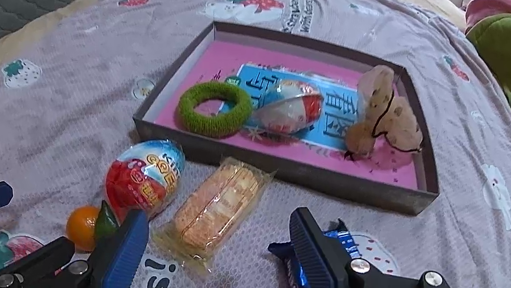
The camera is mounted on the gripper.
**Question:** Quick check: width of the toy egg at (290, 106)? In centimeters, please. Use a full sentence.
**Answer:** The real width of the toy egg at (290, 106) is roughly 6.0 centimeters.

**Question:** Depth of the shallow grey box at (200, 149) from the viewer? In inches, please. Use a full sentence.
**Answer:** The depth of the shallow grey box at (200, 149) is 9.4 inches.

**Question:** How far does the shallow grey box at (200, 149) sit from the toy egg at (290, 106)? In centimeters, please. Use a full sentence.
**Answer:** The straight-line distance between the toy egg at (290, 106) and the shallow grey box at (200, 149) is 8.9 centimeters.

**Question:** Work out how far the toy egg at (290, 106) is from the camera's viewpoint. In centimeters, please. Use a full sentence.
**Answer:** The depth of the toy egg at (290, 106) is 23.3 centimeters.

